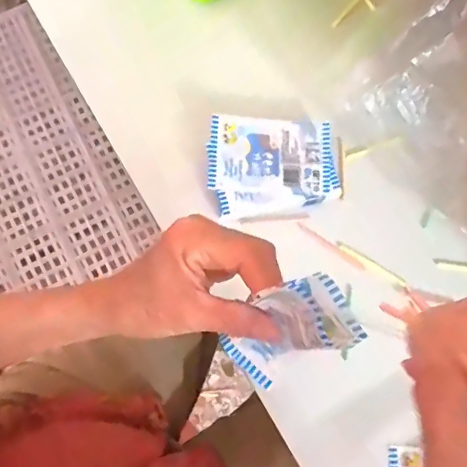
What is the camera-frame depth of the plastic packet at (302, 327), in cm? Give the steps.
Edges: (222, 349), (346, 296)
True size parallel to the image plane ~ 7.5 cm
Size in pixels = sqrt((346 - 222)**2 + (349 - 296)**2) = 135 px
Focal length ~ 470 px
Distance from the camera = focal length * true size / size in pixels = 470 * 7.5 / 135 = 26.1 cm
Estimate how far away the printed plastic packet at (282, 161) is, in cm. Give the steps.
Edges: (207, 167), (342, 167)
True size parallel to the image plane ~ 11.7 cm
Size in pixels = 342 - 207 = 135 px
Distance from the camera = focal length * true size / size in pixels = 470 * 11.7 / 135 = 40.7 cm
